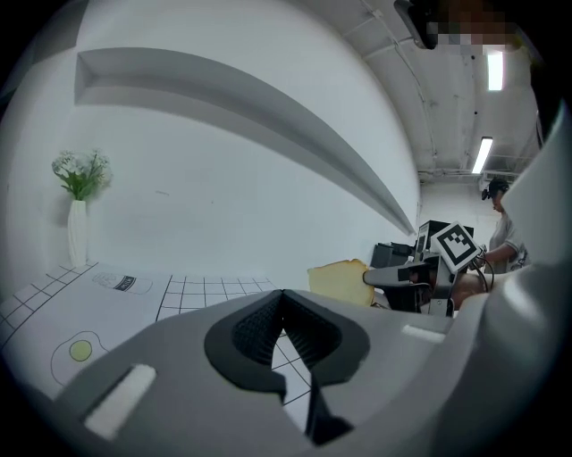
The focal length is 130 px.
### Where in the image do you see the bread, and how far from the camera (in centimetres)?
[340, 280], 24 cm

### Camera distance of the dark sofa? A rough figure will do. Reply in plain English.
I can't find the dark sofa in this picture.

